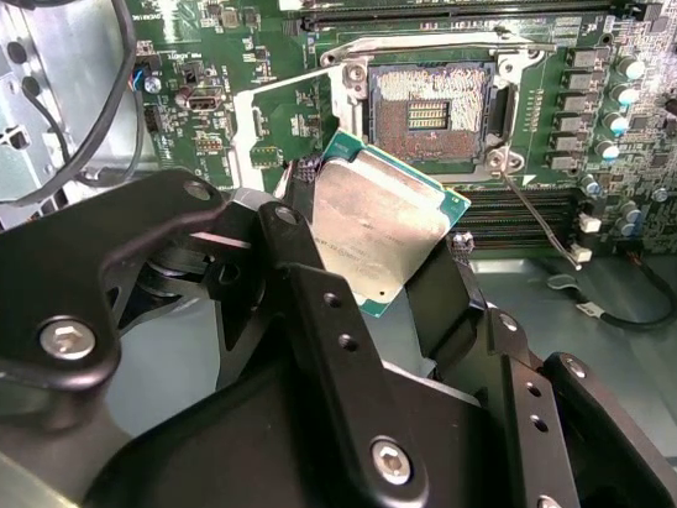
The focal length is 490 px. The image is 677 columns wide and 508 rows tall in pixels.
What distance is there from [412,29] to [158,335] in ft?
0.642

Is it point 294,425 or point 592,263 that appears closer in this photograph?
point 294,425

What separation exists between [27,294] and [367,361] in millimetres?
50

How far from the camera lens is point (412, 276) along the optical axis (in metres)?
0.159

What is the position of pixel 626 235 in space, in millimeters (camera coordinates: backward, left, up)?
(-275, -163, 11)

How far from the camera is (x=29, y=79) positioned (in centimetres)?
24.3

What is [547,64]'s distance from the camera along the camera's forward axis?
0.226 m

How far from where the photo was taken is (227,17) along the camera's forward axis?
218mm

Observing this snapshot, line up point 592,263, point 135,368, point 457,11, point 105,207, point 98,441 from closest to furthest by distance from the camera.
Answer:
point 98,441
point 105,207
point 457,11
point 135,368
point 592,263

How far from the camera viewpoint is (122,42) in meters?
0.236

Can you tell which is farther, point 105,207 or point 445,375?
point 445,375

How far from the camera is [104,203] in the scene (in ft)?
0.297

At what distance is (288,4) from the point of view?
0.653ft

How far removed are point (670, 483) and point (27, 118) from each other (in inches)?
8.31

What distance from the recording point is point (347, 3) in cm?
21.1

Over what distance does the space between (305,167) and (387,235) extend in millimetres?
33

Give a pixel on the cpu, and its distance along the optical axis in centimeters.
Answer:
(379,218), 14.8 centimeters

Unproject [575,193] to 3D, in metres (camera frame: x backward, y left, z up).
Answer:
(-0.264, -0.128, 0.033)
